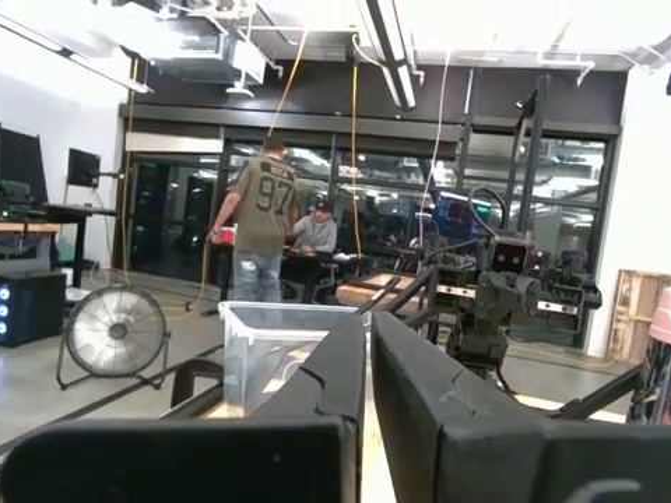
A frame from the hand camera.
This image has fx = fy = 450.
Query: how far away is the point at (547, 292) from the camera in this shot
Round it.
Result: About 0.6 meters.
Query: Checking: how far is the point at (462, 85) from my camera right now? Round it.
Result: The point at (462, 85) sits about 4.8 meters away.
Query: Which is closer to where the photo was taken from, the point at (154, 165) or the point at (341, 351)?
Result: That would be the point at (341, 351).
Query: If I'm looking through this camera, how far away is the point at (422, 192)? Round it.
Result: Maybe 4.8 meters.
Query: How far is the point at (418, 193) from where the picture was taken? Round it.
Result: 4.8 meters from the camera.
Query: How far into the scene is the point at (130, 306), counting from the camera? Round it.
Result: 2.7 meters, roughly.
